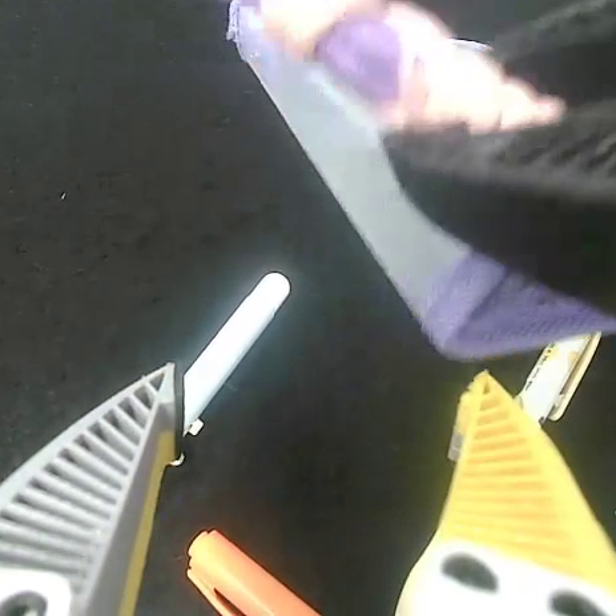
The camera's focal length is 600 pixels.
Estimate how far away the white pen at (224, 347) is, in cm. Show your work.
Actual span ≈ 1.4 cm
Edges: (212, 339), (242, 359)
Span in pixels = √((242 − 212)² + (359 − 339)²) = 36 px
Distance = focal length × actual span ÷ span in pixels = 600 × 1.4 ÷ 36 = 23.3 cm
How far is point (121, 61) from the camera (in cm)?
35.1
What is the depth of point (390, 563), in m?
0.18
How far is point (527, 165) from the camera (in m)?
0.08
